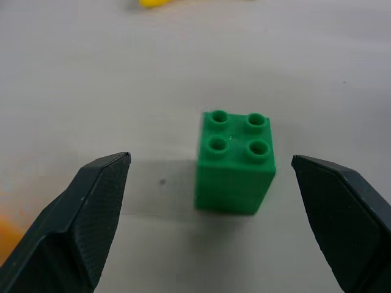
- Compute the depth of the green cube near [235, 161] in camera coordinates. Say it as you would aloud.
- Four inches.
- How long is the green cube near [235, 161], as best you can tell? Say it as you would aloud.
- Two inches.
- check: width of the green cube near [235, 161] < 3 inches? Reply YES or NO.
- YES.
